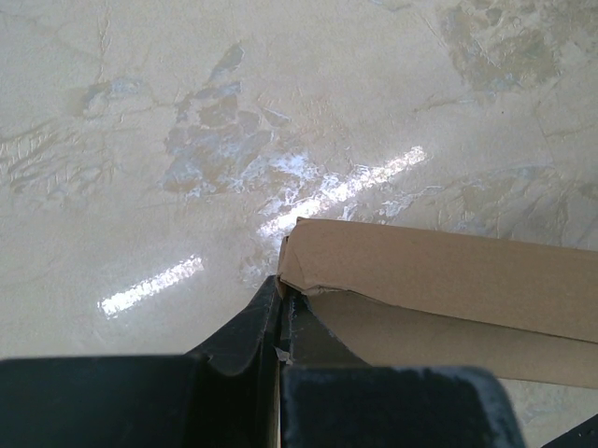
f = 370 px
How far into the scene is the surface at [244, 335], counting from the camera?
8.9cm
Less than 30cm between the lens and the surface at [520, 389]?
Yes
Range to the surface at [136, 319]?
23.6cm
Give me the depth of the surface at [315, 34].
26.3cm
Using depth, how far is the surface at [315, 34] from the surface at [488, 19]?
13.0cm
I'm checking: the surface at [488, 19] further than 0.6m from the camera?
No
